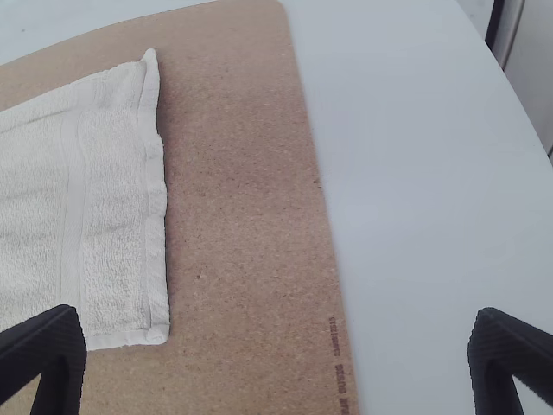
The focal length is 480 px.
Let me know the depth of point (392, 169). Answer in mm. 313 millimetres
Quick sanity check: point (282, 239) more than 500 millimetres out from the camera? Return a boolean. False
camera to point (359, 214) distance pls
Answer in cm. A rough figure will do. 30 centimetres
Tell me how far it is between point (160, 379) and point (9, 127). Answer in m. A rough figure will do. 0.28 metres
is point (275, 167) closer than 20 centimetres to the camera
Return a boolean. False
